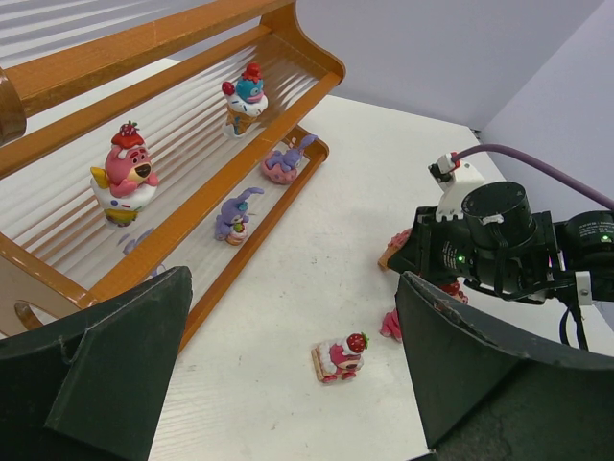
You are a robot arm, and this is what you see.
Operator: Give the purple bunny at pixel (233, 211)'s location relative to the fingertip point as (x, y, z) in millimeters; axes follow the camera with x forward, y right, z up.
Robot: (316, -83, 46)
